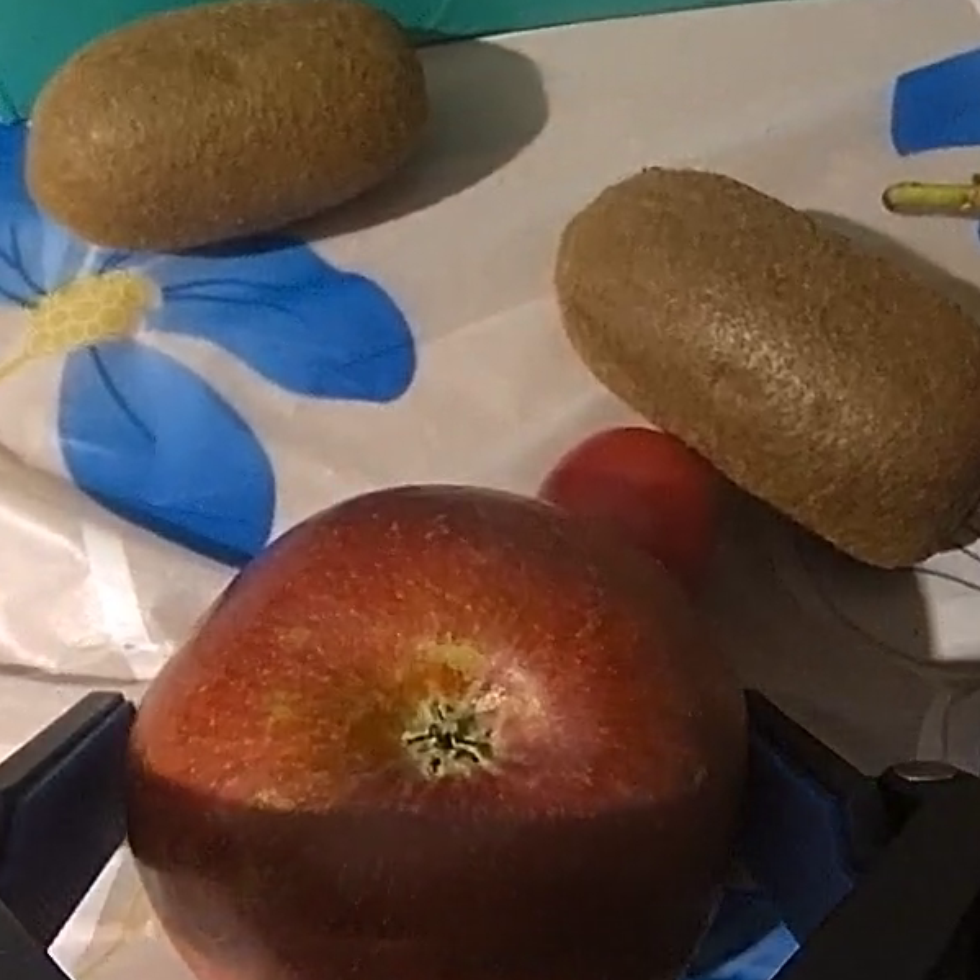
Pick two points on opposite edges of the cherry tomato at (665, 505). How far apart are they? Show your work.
True span ≈ 2.2 cm
Endpoints: (575, 446), (716, 538)
Apparent span = sqrt((716 - 575)^2 + (538 - 446)^2) = 168 px
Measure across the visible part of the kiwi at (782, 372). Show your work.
True span ≈ 3.6 cm
Endpoints: (716, 469), (868, 246)
Apparent span = sqrt((868 - 716)^2 + (469 - 246)^2) = 270 px
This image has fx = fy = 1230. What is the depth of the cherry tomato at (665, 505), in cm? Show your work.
Depth = focal length * true span / apparent span = 1230 * 2.2 / 168 = 16.1 cm
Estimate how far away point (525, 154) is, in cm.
21.3
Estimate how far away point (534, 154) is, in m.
0.213
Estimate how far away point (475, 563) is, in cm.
11.3
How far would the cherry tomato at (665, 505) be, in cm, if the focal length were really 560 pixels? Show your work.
Depth = focal length * true span / apparent span = 560 * 2.2 / 168 = 7.3 cm
